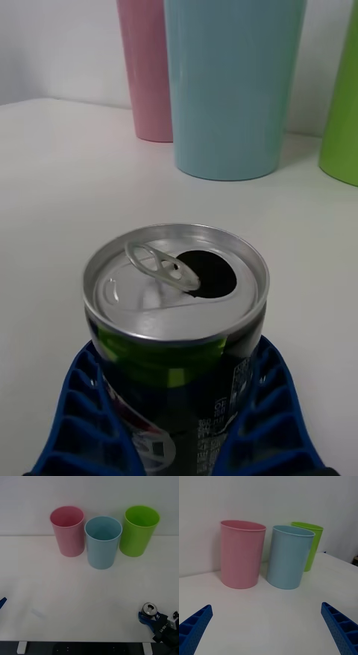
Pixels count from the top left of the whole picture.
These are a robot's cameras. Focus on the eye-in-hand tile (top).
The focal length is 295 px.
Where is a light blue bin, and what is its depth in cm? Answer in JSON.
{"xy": [231, 82], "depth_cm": 30.5}
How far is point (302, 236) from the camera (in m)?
0.268
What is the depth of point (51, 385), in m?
0.162
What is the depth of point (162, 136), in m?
0.502
